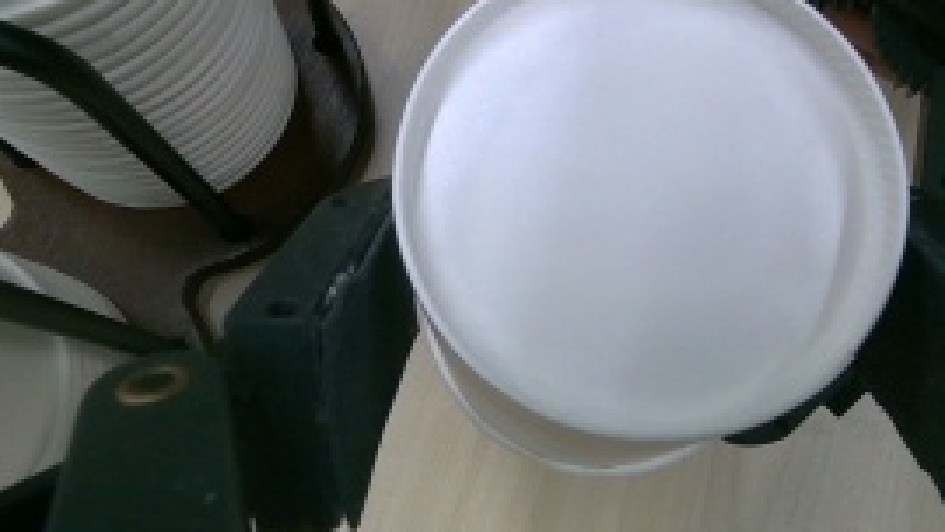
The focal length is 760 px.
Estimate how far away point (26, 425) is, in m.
0.149
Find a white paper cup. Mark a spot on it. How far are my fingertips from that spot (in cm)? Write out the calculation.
Where the fingertips would meet: pixel (618, 232), depth ≈ 11.4 cm
White paper cup: pixel (652, 183), depth ≈ 8.2 cm
Forward = object depth − fingertip depth = 8.2 − 11.4 = -3.2 cm
Right of the fingertips ≈ 0.1 cm
Down from the fingertips ≈ -0.7 cm
Straight-line distance = √(forward² + right² + down²) = √((-3.2)² + 0.1² + (-0.7)²) = 3.3 cm
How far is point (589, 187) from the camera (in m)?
0.082
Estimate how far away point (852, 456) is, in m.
0.227
